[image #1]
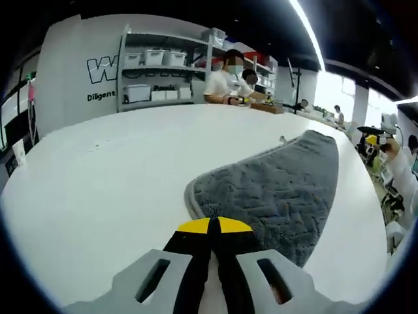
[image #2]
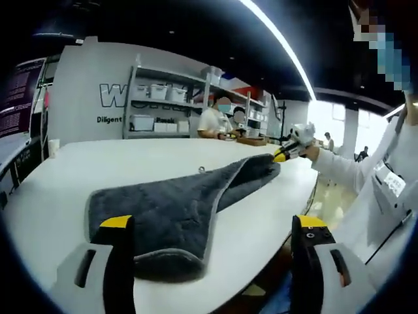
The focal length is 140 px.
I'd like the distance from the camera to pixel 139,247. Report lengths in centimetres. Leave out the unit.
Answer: 14.0
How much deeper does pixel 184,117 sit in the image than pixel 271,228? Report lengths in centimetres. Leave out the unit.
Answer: 300.4
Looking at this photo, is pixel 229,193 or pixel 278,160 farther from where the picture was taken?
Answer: pixel 278,160
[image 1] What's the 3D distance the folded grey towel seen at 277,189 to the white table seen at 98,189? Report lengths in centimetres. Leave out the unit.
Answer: 24.8
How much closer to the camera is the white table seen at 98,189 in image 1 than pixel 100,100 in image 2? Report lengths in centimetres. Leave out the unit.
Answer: 165.5
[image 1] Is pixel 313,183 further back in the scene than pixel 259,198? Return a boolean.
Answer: True
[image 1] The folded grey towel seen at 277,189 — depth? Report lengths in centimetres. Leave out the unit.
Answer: 16.1
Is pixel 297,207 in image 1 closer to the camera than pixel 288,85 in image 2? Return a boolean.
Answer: True
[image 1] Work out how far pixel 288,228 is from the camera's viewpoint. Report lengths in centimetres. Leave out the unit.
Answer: 10.8
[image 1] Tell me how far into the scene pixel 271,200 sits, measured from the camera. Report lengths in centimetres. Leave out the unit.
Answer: 14.7
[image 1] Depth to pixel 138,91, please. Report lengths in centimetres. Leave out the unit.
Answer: 176.7
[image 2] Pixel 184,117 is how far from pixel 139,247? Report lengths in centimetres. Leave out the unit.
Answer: 331.4
